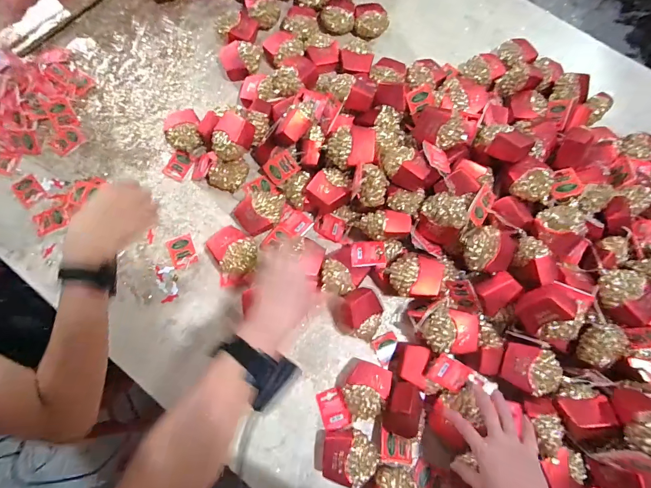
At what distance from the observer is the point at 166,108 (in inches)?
28.26

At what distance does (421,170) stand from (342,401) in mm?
403

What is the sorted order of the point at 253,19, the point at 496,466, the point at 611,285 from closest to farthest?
the point at 496,466 → the point at 611,285 → the point at 253,19

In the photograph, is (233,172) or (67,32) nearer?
(233,172)

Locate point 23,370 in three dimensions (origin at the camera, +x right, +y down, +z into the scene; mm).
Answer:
(-358, 149, 406)

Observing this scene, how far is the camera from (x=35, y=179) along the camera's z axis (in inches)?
25.63

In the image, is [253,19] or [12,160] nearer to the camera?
[12,160]

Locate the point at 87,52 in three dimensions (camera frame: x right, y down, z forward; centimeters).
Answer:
(-51.5, -41.4, 74.2)

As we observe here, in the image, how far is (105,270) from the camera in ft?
1.482

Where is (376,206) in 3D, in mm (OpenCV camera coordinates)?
(89, -65, 595)

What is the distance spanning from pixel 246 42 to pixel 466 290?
65.3 cm

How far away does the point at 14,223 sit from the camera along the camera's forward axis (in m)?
0.621

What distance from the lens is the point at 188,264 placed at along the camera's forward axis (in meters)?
0.625

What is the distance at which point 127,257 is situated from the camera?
24.41 inches

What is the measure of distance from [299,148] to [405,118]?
217mm

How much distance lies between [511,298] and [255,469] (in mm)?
485

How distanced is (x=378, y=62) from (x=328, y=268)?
1.550 ft

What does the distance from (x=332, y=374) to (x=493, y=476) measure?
0.262 m

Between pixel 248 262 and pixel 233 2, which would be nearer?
pixel 248 262

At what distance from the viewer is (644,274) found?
1.729 ft

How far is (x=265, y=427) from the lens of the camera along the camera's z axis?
560 millimetres

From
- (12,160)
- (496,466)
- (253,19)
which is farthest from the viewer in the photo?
(253,19)

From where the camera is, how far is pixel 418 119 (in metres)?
0.639
